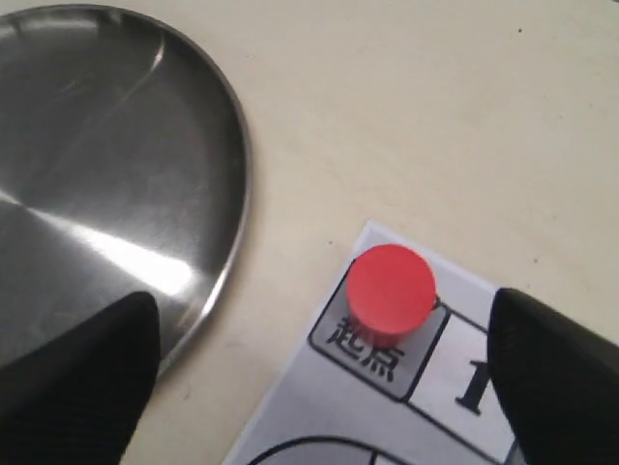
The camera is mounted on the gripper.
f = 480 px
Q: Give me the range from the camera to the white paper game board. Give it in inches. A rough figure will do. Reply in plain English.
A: Close to 9 inches.
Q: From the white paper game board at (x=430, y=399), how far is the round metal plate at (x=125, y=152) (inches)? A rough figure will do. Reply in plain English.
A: Around 8 inches.
